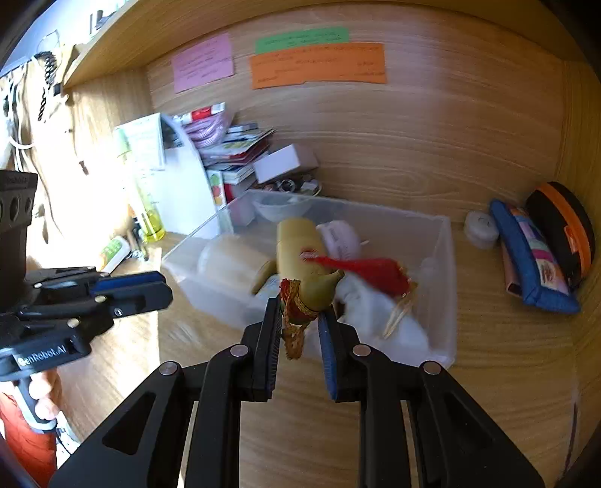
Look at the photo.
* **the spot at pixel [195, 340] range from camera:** 21.6 cm.
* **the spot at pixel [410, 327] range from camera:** 13.8 cm.
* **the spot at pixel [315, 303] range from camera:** 9.3 cm.
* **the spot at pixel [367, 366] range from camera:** 6.7 cm.
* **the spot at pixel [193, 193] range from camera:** 32.1 cm.
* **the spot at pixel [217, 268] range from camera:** 21.7 cm.
